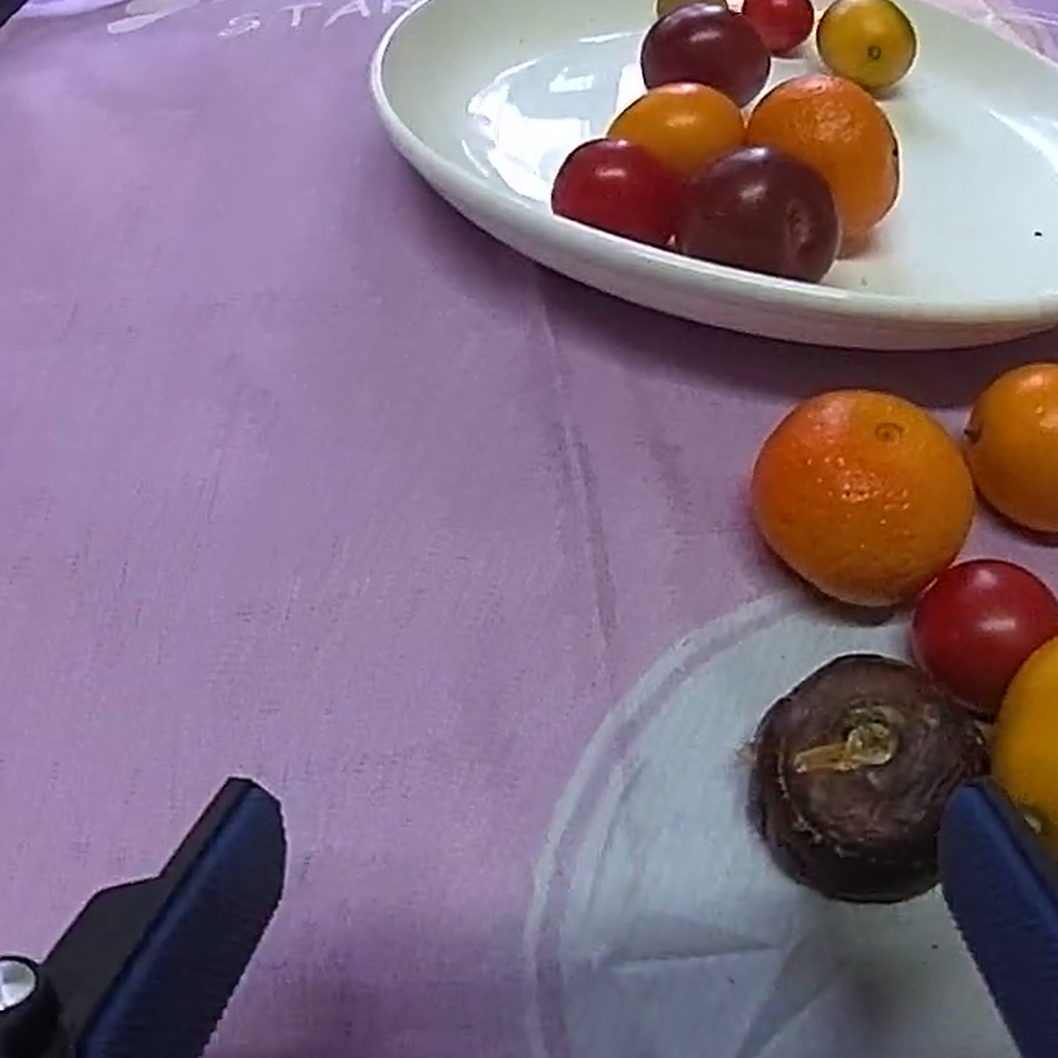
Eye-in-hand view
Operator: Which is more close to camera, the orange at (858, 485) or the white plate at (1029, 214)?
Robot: the orange
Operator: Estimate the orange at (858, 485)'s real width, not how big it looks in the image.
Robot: 1.6 inches
